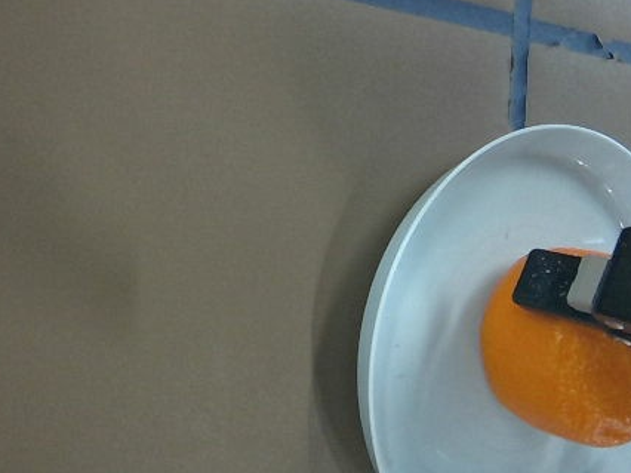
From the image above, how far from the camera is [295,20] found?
0.782 feet

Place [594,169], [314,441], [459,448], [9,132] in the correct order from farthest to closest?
1. [594,169]
2. [459,448]
3. [314,441]
4. [9,132]

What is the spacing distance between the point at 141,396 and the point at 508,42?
203 mm

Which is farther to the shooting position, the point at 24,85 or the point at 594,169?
the point at 594,169

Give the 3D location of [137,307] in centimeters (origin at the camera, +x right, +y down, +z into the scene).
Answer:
(-5.7, 2.3, 21.7)

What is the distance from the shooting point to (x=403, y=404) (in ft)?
0.892

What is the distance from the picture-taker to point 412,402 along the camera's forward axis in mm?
274

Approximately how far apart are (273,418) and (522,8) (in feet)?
0.646

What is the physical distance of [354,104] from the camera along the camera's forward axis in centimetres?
25.4

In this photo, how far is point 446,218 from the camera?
274 millimetres

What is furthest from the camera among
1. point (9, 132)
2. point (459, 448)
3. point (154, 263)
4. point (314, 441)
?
point (459, 448)

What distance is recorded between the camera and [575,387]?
26.0 cm

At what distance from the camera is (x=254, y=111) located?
233 mm

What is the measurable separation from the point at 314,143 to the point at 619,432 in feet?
0.506

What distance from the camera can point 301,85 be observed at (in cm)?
24.2

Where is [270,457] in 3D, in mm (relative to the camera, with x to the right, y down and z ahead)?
(-16, 77, 247)

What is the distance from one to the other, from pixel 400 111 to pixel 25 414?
0.167 meters

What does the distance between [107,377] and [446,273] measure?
0.447ft

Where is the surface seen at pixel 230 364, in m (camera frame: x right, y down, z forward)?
(-0.029, 0.043, 0.236)

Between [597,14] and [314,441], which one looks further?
[597,14]

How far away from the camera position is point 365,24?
25.3 centimetres

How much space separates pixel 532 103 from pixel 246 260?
149mm

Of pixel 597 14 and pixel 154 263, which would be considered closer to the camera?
pixel 154 263
